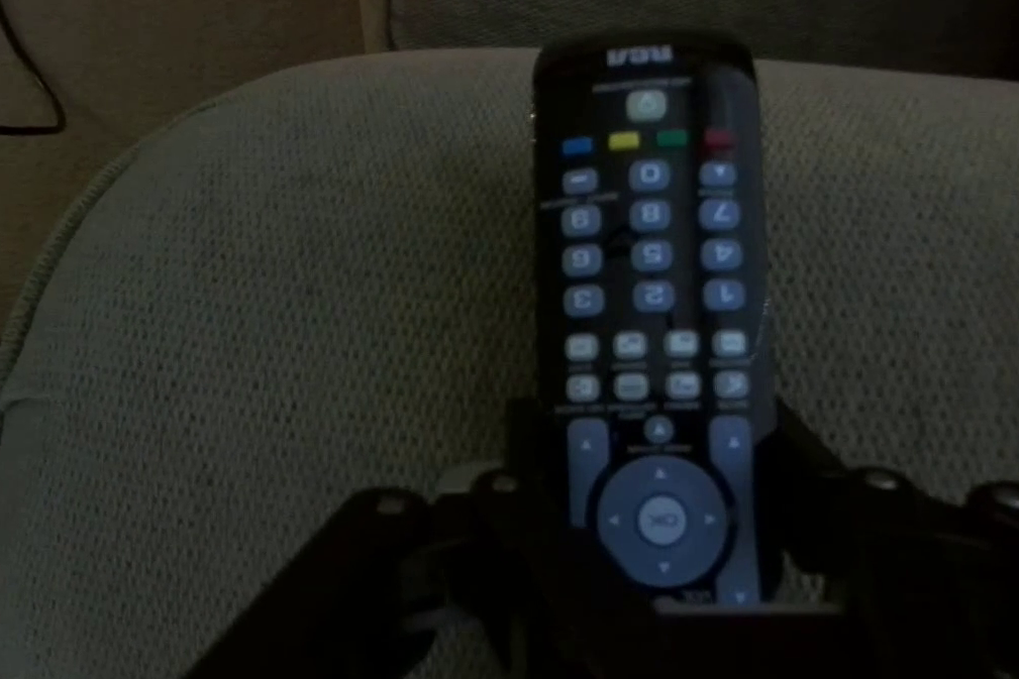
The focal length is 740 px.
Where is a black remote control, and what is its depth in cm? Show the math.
Location: (655, 379)
Edges: (537, 322), (768, 316)
Size in the image = sqrt((768 - 537)^2 + (322 - 316)^2) = 231 px
Real size: about 4.8 cm
Distance = focal length * real size / size in the image = 740 * 4.8 / 231 = 15.4 cm
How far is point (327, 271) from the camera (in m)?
0.191
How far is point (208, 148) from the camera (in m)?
0.221
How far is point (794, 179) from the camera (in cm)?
19.4
